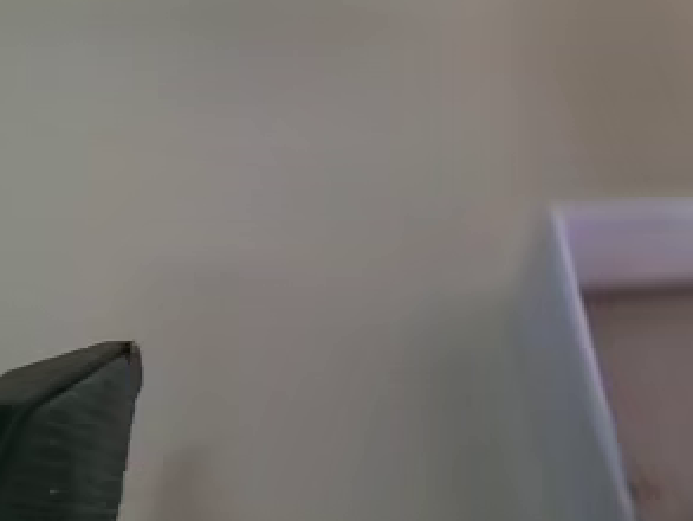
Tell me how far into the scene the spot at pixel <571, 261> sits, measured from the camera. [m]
0.131
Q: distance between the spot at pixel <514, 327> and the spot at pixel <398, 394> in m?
0.019
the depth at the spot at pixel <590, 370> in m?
0.112
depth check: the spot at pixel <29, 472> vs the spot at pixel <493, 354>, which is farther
spot at pixel <493, 354>
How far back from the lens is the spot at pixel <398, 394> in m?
0.124
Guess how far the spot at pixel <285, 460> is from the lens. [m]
0.117
